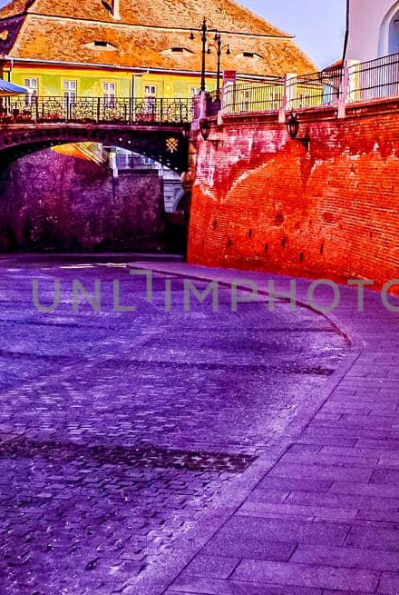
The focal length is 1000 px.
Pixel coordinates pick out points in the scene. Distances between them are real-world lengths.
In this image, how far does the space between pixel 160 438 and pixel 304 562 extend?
379cm

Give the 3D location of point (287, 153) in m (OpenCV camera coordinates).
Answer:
(2.63, -4.32, 29.86)

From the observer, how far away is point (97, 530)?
6701 millimetres

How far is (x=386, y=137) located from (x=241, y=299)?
5.17 meters

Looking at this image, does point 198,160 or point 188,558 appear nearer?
point 188,558

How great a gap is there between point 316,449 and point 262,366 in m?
5.45

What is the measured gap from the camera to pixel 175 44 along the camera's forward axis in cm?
6165

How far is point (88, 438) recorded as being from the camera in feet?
31.2

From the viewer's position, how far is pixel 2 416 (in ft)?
34.3

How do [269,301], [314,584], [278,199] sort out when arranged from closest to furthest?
[314,584], [269,301], [278,199]

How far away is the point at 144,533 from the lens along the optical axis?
664 centimetres

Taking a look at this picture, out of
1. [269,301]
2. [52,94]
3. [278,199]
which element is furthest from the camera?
[52,94]

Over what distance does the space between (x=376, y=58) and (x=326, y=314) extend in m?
10.3

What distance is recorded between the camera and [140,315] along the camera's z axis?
20830 mm

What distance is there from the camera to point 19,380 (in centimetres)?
1277

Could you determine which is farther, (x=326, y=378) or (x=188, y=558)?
(x=326, y=378)

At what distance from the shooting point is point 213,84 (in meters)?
61.0

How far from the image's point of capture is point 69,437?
9.54m

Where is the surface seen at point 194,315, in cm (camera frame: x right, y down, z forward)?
(-9, 37, 2069)

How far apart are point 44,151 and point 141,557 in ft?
157

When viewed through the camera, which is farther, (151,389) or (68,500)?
(151,389)

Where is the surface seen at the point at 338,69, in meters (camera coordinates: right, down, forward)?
(4.42, -7.21, 31.54)

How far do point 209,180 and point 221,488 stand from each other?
2861 cm
